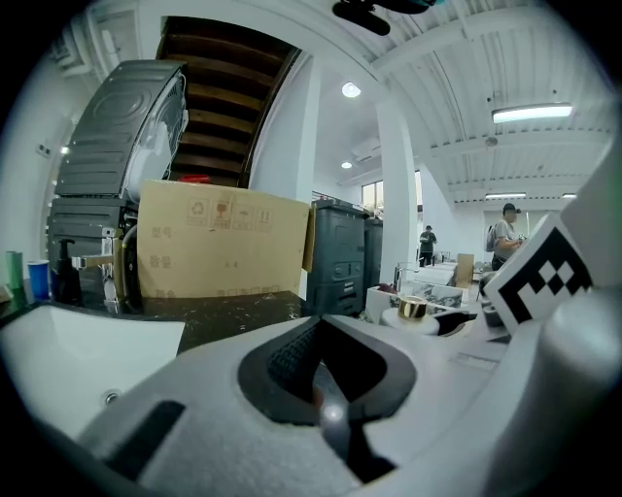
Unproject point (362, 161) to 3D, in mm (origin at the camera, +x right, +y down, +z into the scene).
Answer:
(2023, -3700, 5704)

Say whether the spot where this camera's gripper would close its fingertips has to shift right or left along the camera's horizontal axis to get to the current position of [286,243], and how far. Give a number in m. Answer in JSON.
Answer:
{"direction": "left", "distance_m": 0.106}

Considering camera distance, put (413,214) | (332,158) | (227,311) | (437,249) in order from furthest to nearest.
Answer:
(332,158), (437,249), (413,214), (227,311)

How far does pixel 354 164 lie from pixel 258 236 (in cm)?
690.6

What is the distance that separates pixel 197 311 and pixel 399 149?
1621 mm

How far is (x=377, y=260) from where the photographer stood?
1.461 meters

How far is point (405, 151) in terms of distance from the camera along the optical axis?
3.348 feet

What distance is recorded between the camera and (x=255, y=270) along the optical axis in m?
0.429

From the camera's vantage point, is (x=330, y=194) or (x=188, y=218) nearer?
(x=188, y=218)

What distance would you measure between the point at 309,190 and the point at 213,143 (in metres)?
1.544

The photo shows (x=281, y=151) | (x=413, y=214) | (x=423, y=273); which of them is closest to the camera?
(x=281, y=151)

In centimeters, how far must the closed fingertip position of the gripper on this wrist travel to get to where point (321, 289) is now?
87.1

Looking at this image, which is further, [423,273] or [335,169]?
[335,169]

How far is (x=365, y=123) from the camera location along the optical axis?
12.024 feet

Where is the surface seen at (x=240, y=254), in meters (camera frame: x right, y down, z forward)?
(-0.216, 0.024, 0.395)

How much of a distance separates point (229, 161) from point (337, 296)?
2.017 m

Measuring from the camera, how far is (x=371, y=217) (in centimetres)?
151.4

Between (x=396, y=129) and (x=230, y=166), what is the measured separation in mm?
1931

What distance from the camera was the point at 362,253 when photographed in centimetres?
119.9

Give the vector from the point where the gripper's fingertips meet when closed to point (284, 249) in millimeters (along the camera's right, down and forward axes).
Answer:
(-112, -41, 372)

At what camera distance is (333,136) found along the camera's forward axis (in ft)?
14.528

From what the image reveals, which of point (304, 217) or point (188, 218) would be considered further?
point (304, 217)

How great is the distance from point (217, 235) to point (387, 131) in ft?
5.440

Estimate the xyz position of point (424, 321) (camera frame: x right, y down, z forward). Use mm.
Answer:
(115, 80, 124)

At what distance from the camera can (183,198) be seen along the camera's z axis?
284 millimetres

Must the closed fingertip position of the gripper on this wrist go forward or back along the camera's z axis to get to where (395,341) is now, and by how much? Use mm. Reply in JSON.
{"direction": "back", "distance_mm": 47}

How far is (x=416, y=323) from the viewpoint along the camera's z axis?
0.123m
